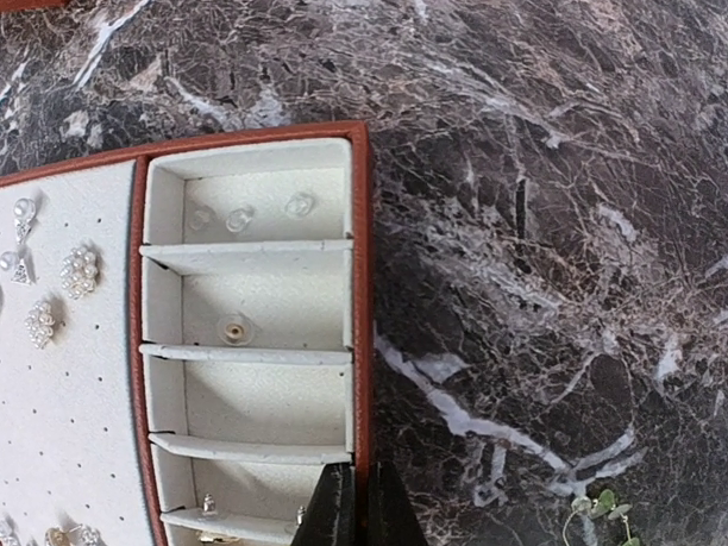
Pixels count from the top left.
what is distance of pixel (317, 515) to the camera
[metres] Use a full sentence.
In camera coordinates, pixel (317, 515) has a depth of 0.068 metres.

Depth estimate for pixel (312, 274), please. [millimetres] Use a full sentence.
Pixel (312, 274) appears at a camera distance of 99 millimetres.

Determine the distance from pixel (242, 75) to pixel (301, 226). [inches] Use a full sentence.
In the real scene, pixel (242, 75) and pixel (301, 226) are separated by 2.4 inches, point to point.

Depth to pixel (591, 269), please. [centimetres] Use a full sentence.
The camera sees pixel (591, 269) at a depth of 10.4 centimetres.

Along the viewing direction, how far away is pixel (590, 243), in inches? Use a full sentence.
From the viewpoint of this photo, pixel (590, 243) is 4.1 inches away.

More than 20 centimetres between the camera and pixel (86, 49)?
No.

